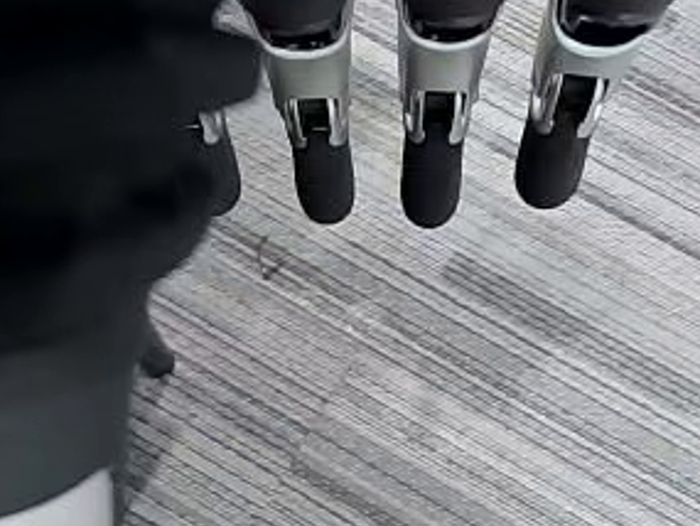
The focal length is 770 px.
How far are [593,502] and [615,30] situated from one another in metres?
0.519

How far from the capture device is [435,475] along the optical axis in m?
0.582

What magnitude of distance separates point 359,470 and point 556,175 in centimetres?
43.8

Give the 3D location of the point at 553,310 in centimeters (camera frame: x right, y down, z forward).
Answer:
(16.9, 4.0, 63.8)

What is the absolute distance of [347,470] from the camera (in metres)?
0.584

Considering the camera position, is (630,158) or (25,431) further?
(630,158)

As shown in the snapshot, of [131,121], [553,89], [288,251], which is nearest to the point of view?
[131,121]

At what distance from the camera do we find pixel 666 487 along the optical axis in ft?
1.890

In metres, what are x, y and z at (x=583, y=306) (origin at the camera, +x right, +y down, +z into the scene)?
(0.193, 0.036, 0.640)

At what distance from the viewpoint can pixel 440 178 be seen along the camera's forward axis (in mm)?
204

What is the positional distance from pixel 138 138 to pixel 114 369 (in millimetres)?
23

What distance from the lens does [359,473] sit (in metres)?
0.583

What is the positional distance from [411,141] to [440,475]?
43.6 cm

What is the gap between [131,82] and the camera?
6.0 centimetres

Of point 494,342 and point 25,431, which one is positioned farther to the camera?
point 494,342

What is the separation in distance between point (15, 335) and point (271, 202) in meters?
0.622

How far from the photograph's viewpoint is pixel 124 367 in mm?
76

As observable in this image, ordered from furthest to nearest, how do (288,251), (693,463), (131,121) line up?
(288,251)
(693,463)
(131,121)

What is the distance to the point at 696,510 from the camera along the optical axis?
0.569 meters

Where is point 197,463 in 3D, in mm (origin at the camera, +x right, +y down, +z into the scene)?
(-119, 156, 588)

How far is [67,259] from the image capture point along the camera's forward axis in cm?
6.2

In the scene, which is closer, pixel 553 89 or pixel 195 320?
pixel 553 89

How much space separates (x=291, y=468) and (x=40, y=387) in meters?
0.541
